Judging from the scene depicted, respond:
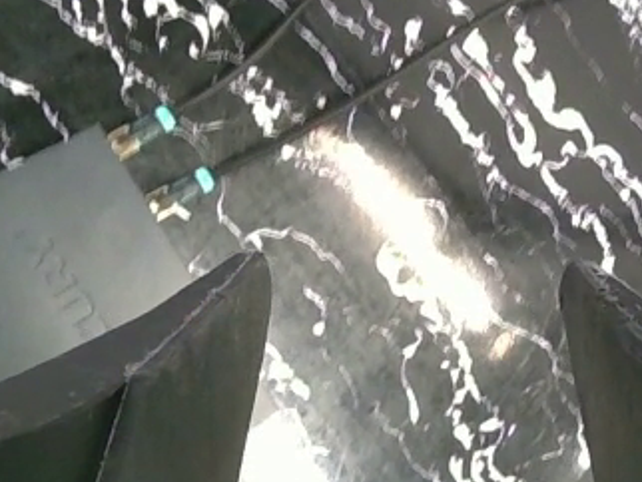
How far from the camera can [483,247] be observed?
478 mm

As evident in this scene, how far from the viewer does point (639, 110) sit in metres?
0.55

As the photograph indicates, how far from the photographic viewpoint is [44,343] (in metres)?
0.35

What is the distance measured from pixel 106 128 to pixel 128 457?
325 mm

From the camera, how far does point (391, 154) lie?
1.501ft

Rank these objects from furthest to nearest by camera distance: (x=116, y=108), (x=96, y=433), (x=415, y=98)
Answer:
(x=415, y=98) > (x=116, y=108) > (x=96, y=433)

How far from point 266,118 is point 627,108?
285 mm

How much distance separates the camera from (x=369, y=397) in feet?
1.42

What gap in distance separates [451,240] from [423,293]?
3.9cm

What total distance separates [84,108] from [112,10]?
0.05 meters

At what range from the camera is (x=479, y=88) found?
1.611 ft

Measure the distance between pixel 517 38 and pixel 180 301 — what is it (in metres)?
0.44

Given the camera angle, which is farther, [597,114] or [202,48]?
[597,114]

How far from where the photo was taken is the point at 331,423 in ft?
1.39

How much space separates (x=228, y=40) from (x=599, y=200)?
0.28 meters

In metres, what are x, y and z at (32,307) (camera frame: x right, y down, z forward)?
(-0.119, 0.027, 0.346)

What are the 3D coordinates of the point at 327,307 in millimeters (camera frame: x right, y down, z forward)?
(5, 36, 429)

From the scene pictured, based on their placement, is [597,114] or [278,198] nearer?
[278,198]

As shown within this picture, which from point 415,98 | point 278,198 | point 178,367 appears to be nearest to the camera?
point 178,367

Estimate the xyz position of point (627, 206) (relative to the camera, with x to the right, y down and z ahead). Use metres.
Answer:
(0.220, -0.024, 0.537)

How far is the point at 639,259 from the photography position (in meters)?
0.54

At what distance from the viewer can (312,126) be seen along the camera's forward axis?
436 mm

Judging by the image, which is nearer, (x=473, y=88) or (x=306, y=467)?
(x=306, y=467)
